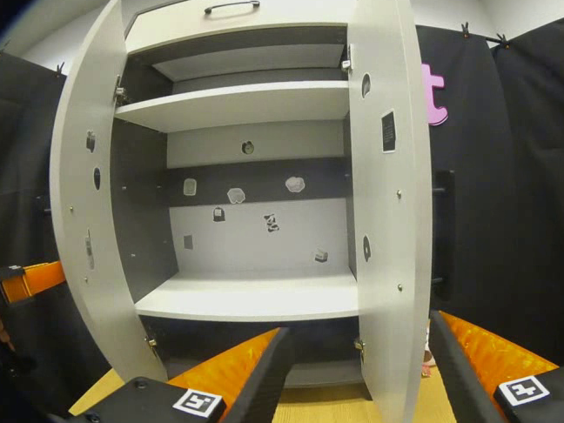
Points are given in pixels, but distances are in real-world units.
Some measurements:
Input: Let me check the distance from pixel (547,43) to pixel (505,316). A rough figure will do. Tell me briefly.
Output: ~1.09 metres
Input: I'd like to know how much farther pixel (547,43) is than pixel (261,205) from where the camera is. A rough figure will do. Answer in a sentence.
Output: My estimate is 0.11 metres.
Input: Depth estimate for pixel (519,189), please. A rough figure will do. Answer in a sentence.
Output: The depth is 0.62 metres.
Input: Measure the straight-line distance from pixel (519,189) to pixel (261,205). A rough figure will do. Tell me briefly.
Output: Just about 0.80 metres.
Input: i need the depth for pixel (505,316)
A rough figure will do. Answer in a sentence.
Output: Its depth is about 0.65 metres.
Input: How far is pixel (514,281) from where the picture was taken? A rough figure will do. Answer in a sentence.
Output: I'd say 0.64 metres.
Input: Using depth, how far is pixel (514,281) from pixel (495,23)? A rough figure will do. Tell me briefly.
Output: About 1.16 metres.
